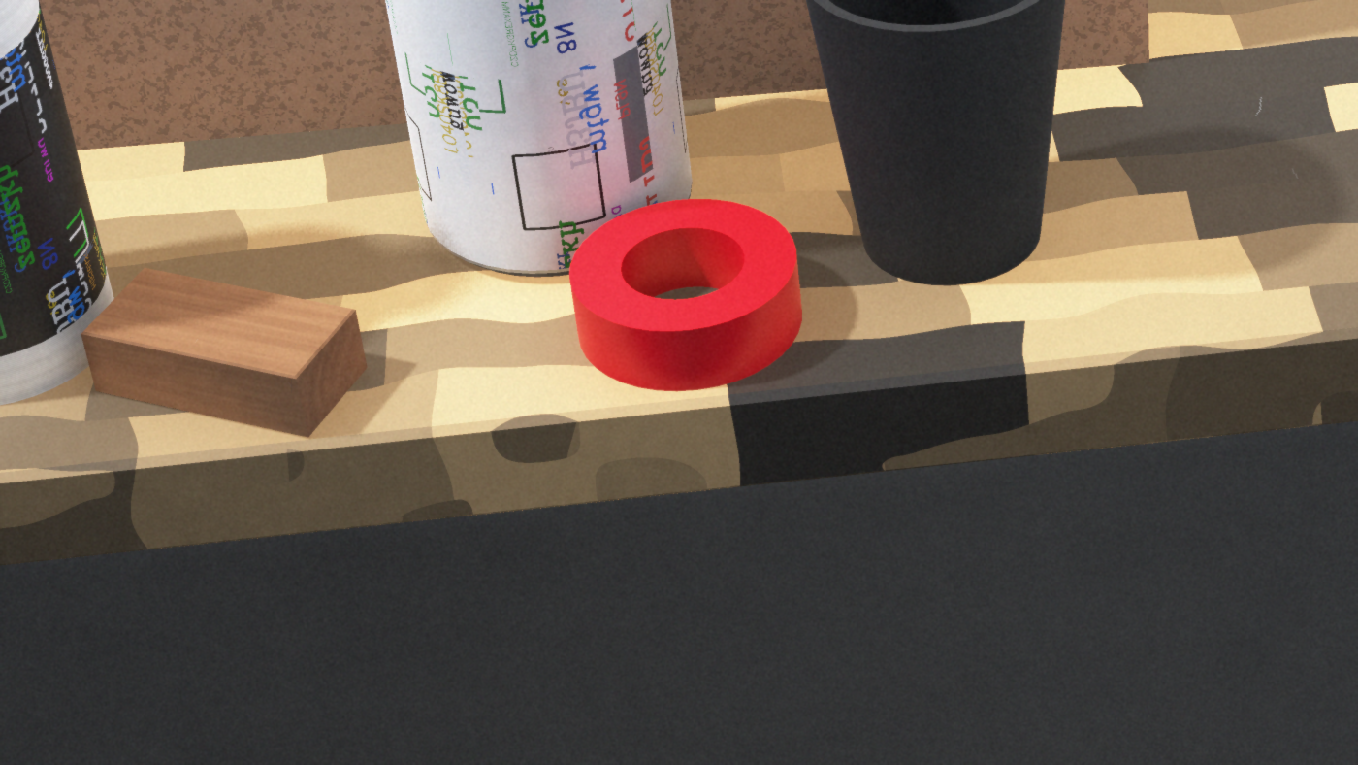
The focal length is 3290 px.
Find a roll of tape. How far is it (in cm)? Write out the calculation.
Position in the image: (690, 327)
Endpoints: (573, 306), (798, 284)
Size in pixels = √((798 - 573)² + (306 - 284)²) = 226 px
Real size ≈ 5.7 cm
Depth = focal length · real size / size in pixels = 3290 · 5.7 / 226 = 83.0 cm
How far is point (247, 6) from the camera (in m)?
0.925
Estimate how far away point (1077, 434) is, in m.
0.839
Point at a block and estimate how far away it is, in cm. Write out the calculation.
Position in the image: (225, 351)
Endpoints: (89, 325), (357, 378)
Size in pixels = √((357 - 89)² + (378 - 325)²) = 273 px
Real size ≈ 7.0 cm
Depth = focal length · real size / size in pixels = 3290 · 7.0 / 273 = 84.4 cm
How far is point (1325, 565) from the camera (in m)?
1.714
